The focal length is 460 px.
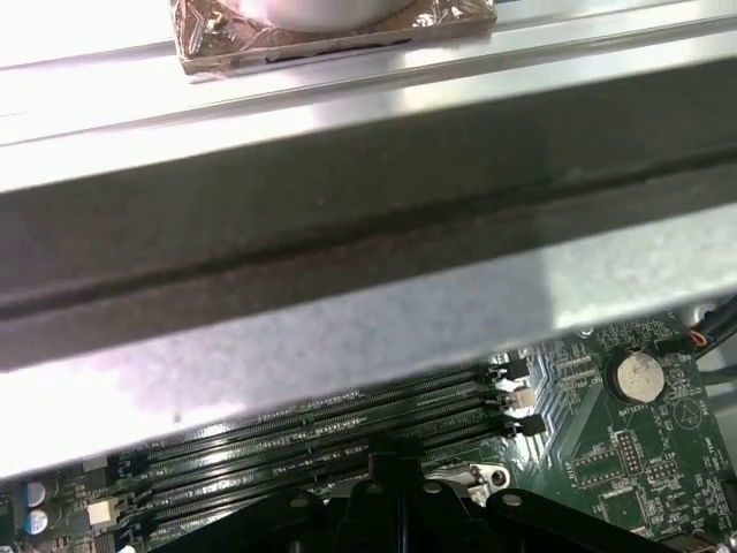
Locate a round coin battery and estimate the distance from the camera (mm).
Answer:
(632, 373), 182 mm

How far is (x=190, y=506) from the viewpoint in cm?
16.5

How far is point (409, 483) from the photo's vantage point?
0.118m

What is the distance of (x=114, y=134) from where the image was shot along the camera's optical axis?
0.680 feet

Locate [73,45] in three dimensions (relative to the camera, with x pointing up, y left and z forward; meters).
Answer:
(0.112, 0.139, 0.212)

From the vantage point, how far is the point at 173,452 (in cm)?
16.7

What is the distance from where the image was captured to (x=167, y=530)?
0.537ft

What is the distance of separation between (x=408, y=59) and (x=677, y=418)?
0.203 meters

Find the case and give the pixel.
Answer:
[369, 230]

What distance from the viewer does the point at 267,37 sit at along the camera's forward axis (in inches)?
8.50

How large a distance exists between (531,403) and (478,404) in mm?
21

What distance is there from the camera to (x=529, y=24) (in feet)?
0.763

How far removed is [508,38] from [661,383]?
0.178 m

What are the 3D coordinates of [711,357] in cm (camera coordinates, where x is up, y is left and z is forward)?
(-3.5, -15.9, 20.8)

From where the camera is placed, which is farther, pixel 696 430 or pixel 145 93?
pixel 145 93

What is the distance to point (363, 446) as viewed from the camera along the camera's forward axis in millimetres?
173

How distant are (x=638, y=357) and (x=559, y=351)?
31mm

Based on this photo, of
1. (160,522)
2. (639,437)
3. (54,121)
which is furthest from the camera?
(54,121)
